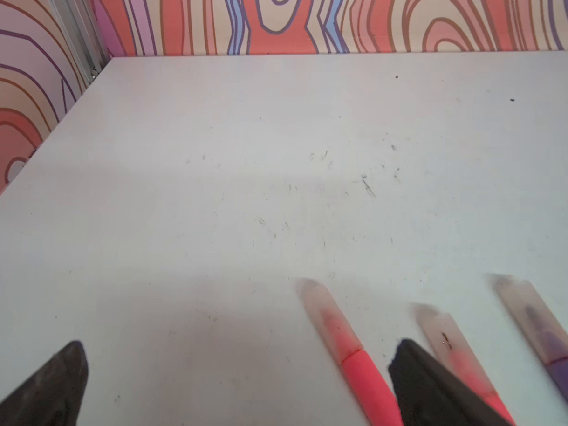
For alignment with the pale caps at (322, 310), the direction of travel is right.
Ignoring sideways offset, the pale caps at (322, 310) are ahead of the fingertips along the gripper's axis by 0.065 meters.
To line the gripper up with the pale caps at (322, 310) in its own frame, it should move 0.048 meters right and 0.051 meters down.
